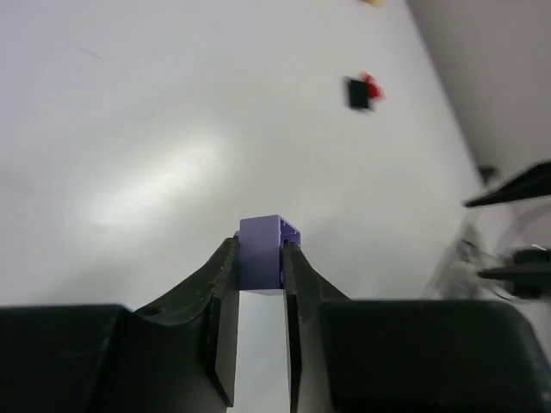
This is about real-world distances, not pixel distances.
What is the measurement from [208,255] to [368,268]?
267mm

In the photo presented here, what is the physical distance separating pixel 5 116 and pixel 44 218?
88mm

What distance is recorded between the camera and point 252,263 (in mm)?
137

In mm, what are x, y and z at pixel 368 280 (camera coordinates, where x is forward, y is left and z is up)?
(519, -137, -112)

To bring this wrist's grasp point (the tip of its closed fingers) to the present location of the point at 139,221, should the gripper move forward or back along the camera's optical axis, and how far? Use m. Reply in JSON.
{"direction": "forward", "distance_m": 0.179}

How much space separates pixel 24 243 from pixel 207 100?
23.0cm

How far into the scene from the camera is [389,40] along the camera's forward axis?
63.7 cm

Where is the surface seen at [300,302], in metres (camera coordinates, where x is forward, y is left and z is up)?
(0.081, -0.005, -0.023)

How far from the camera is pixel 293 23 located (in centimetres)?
48.7

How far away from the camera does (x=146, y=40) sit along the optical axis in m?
0.353

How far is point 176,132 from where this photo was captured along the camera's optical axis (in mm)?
362

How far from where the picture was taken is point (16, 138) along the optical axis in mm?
277

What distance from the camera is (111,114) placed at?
0.324m

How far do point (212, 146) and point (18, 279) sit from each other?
0.218m

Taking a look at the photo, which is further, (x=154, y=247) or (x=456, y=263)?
(x=456, y=263)

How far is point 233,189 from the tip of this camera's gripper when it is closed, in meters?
0.254

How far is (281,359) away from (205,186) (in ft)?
0.743

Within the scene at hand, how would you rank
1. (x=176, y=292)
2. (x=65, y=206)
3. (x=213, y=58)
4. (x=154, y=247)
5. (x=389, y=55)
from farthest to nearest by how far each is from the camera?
(x=389, y=55)
(x=213, y=58)
(x=154, y=247)
(x=65, y=206)
(x=176, y=292)

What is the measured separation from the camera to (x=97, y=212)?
12.08 inches

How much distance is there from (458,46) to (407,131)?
0.270m

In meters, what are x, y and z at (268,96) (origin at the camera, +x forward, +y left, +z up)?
(0.443, 0.014, 0.145)

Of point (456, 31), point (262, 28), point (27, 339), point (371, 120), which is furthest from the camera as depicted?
point (456, 31)

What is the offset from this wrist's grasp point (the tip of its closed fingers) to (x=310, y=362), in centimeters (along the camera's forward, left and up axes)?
(-9.3, -1.2, -0.8)

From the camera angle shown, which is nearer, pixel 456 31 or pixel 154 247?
pixel 154 247

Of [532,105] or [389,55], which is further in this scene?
[532,105]

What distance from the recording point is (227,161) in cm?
39.5

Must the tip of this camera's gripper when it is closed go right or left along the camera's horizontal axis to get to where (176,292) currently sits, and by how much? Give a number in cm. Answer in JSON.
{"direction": "left", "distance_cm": 2.0}
